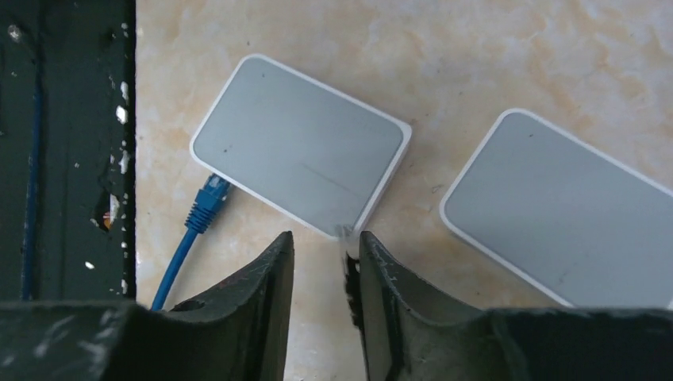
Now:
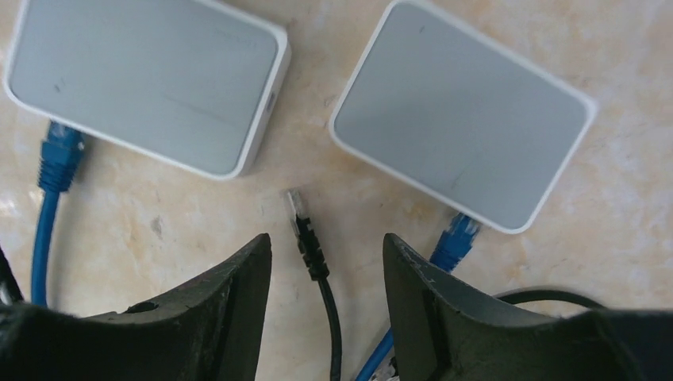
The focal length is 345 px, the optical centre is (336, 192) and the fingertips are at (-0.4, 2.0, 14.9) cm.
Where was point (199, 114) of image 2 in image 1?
[328, 183]
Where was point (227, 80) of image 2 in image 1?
[357, 159]
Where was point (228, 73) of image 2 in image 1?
[358, 153]
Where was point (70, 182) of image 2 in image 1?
[207, 226]
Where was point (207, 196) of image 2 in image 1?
[314, 257]
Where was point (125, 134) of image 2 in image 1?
[265, 191]
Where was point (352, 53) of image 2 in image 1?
[463, 151]
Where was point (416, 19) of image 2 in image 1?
[527, 125]
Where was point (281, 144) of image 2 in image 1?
[388, 220]
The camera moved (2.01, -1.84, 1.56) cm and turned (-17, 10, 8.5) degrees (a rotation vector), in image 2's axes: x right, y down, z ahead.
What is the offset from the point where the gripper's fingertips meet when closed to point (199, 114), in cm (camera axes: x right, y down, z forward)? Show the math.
Match in image 1: (328, 183)
Lens distortion: small
With the camera's turn undone = (328, 183) rotated by (17, -10, -8.5) degrees = (255, 82)
Disparity in x = 255 - 199 = 56 px
Pixels from centre = 255 - 336 = -81 px
Depth = (focal length × move right - pixels from centre × move ahead) / disparity = (345 × 2.01 - (-81) × 1.56) / 56 = (693.45 - (-126.36)) / 56 = 819.81 / 56 = 14.6 cm
Right of the camera = (x - centre x) × depth / focal length = (199 - 336) × 14.6 / 345 = -5.8 cm
Down from the camera = (y - centre y) × depth / focal length = (114 - 192) × 14.6 / 345 = -3.3 cm
Offset = (right, down, depth) - fingertips = (-5.8, -3.3, 14.6) - (-0.4, 2.0, 14.9) = (-5.4, -5.3, -0.3) cm
Would closing now pinch that exact spot? no
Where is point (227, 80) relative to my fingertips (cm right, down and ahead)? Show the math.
Match in image 1: (357, 159)
Lens distortion: small
With the camera's turn undone = (357, 159) rotated by (17, -10, -8.5) degrees = (282, 51)
Disparity in x = 282 - 227 = 55 px
Pixels from centre = 282 - 336 = -54 px
Depth = (focal length × move right - pixels from centre × move ahead) / disparity = (345 × 2.01 - (-54) × 1.56) / 55 = (693.45 - (-84.24)) / 55 = 777.69 / 55 = 14.1 cm
Right of the camera = (x - centre x) × depth / focal length = (227 - 336) × 14.1 / 345 = -4.5 cm
Down from the camera = (y - centre y) × depth / focal length = (80 - 192) × 14.1 / 345 = -4.6 cm
Offset = (right, down, depth) - fingertips = (-4.5, -4.6, 14.1) - (-0.4, 2.0, 14.9) = (-4.1, -6.6, -0.8) cm
Would closing now pinch that exact spot? no
